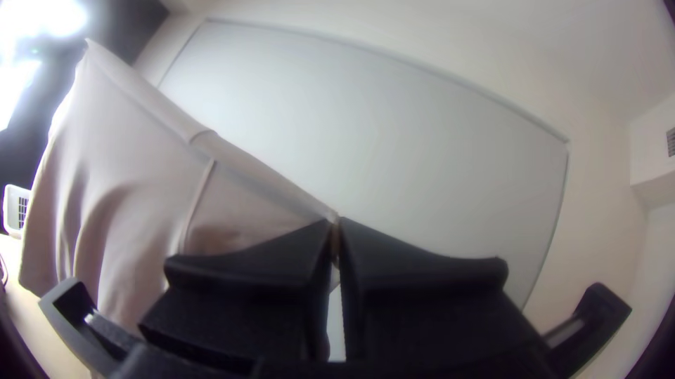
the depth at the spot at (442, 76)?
65.2 cm.

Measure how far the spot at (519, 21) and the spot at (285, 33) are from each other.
78.9 cm.

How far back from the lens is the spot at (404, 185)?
59.6 cm.

